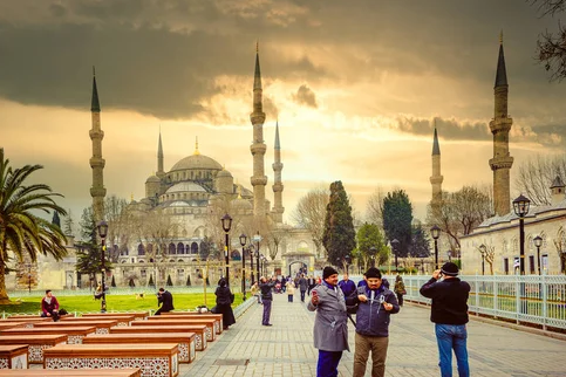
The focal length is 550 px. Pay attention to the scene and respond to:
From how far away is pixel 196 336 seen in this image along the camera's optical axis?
10.3 m

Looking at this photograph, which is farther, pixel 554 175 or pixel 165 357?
pixel 554 175

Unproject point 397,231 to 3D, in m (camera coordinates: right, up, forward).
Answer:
(13.49, -5.02, 64.55)

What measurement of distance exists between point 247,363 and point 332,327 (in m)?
2.68

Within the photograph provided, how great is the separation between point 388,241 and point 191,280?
23.5 meters

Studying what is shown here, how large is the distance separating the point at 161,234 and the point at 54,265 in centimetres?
2113

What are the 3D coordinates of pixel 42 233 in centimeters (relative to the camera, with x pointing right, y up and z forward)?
(-1090, -205, 2520)

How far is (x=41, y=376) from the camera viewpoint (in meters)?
5.62

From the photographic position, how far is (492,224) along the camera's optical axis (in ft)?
139

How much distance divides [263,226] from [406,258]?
17.8 m

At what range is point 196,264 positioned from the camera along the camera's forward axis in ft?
208

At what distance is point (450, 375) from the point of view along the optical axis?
21.0 feet

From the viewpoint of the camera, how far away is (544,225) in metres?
34.0

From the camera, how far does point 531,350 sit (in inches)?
397

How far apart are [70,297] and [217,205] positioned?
43.6 m

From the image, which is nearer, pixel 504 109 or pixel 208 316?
pixel 208 316

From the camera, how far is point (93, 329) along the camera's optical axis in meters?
11.0

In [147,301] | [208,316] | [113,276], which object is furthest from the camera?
[113,276]

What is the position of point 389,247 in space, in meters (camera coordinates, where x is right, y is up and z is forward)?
(12.45, -6.90, 64.23)

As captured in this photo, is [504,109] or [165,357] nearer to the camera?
[165,357]

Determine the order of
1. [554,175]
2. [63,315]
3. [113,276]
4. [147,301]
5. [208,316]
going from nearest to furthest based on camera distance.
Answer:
1. [208,316]
2. [63,315]
3. [147,301]
4. [554,175]
5. [113,276]

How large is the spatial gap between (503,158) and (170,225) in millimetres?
41066

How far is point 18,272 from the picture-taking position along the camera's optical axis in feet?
133
